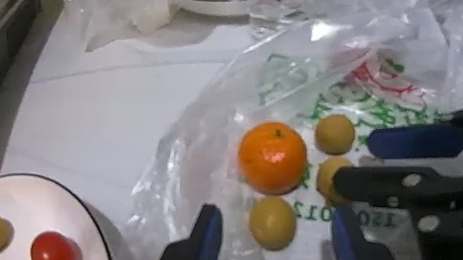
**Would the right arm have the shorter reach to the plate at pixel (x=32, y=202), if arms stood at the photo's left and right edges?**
no

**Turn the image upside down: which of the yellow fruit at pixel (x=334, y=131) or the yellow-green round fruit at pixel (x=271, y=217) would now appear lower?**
the yellow fruit

